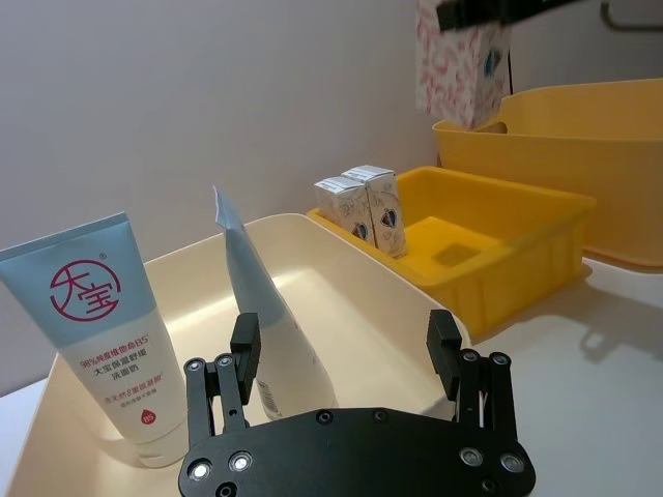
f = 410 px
In this picture, how far from the camera is the spot at pixel (156, 259)? Answer in a sentence.
=> I'd estimate 17.6 in.
In this picture, how far from the camera is the spot at pixel (277, 178)? Answer in a sentence.
=> I'd estimate 18.8 in.
In this picture, how far from the camera is the spot at pixel (418, 331)? Answer in a sentence.
=> I'd estimate 11.2 in.
In this picture, how far from the camera is the spot at pixel (337, 243)? Answer in a sentence.
=> I'd estimate 15.2 in.
In this picture, how far from the camera is the spot at pixel (657, 393)? Answer in a sentence.
=> I'd estimate 9.6 in.
In this picture, how far from the camera is the spot at pixel (390, 298)? Answer in a sentence.
=> I'd estimate 12.2 in.
